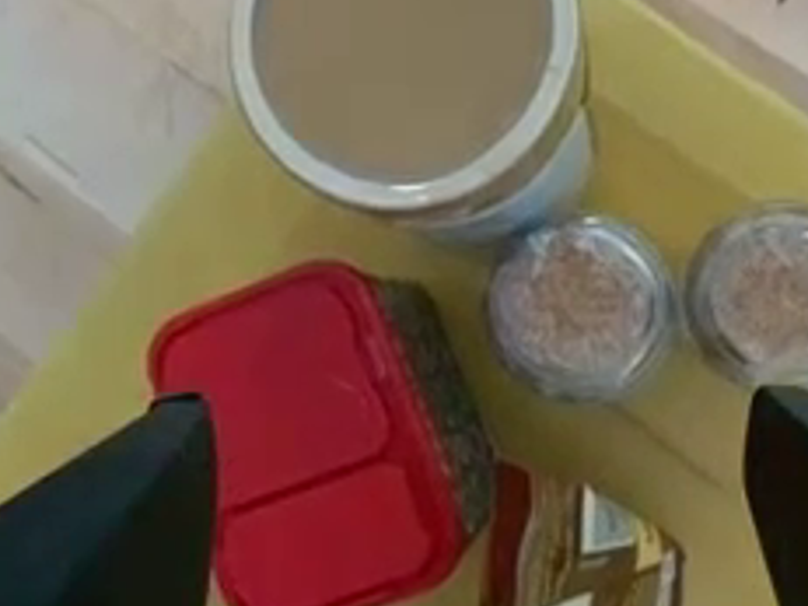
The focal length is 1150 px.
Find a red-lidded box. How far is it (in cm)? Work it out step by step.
Position in the image: (316, 366)
Edge pixels: (269, 282), (386, 604)
Size in pixels = sqrt((386 - 269)**2 + (604 - 282)**2) = 343 px
True size ~ 6.4 cm
Depth = focal length * true size / size in pixels = 1150 * 6.4 / 343 = 21.5 cm
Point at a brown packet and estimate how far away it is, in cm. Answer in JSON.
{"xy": [589, 569], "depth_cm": 23.0}
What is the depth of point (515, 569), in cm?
17.6
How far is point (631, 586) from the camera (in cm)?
24.6
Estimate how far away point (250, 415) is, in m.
0.217
